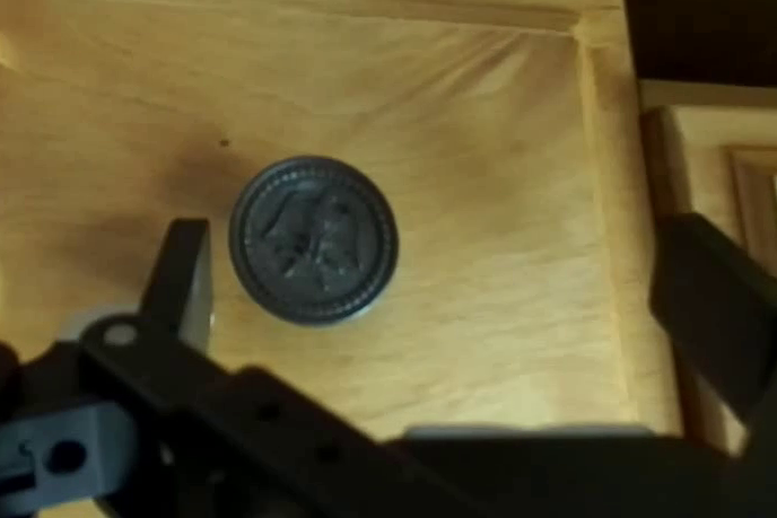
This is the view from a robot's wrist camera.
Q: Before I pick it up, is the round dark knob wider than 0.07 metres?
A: No.
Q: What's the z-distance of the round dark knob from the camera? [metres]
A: 0.149 metres.
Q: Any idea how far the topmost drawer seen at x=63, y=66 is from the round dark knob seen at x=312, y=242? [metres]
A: 0.065 metres.
